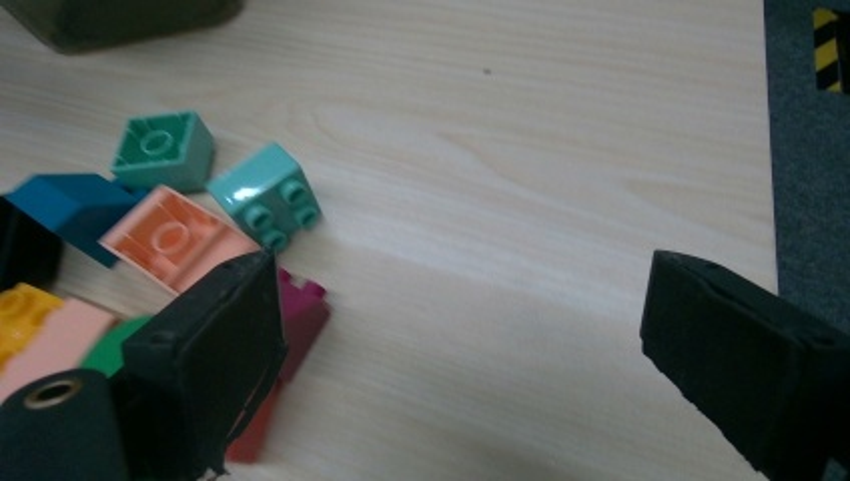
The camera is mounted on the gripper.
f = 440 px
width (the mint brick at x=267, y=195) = 3.0 centimetres
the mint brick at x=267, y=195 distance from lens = 16.2 centimetres
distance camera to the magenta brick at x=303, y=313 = 14.7 centimetres
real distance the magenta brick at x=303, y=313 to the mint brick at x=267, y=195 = 4.7 centimetres
